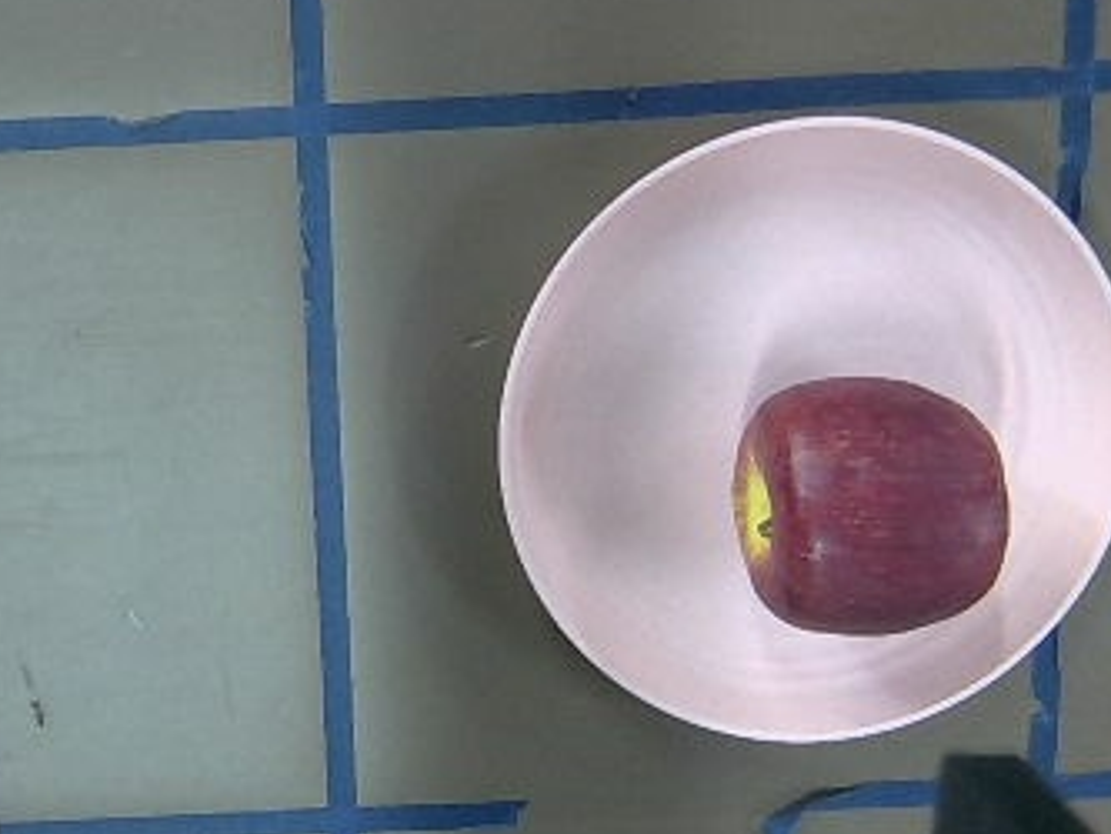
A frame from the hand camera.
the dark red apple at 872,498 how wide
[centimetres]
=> 7.5 centimetres
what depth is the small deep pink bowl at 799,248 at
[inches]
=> 19.3 inches
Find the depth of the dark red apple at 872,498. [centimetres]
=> 43.3 centimetres
